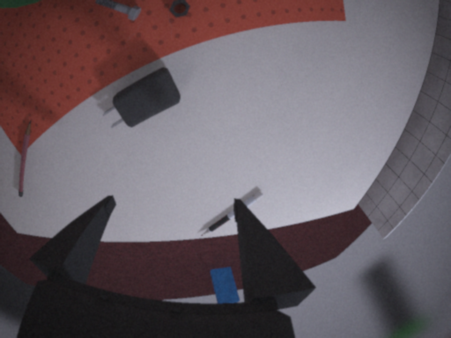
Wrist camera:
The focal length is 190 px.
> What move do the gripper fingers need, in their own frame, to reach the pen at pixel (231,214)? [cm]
That's 5.3 centimetres to the right, 9.1 centimetres down and 7.8 centimetres forward.
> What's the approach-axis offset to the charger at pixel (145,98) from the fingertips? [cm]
2.4 centimetres.
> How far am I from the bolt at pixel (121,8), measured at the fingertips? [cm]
The gap is 14.8 centimetres.
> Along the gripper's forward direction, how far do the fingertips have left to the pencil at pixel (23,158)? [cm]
About 1.1 centimetres.
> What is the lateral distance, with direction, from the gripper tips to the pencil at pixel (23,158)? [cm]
17.5 centimetres to the left or so.
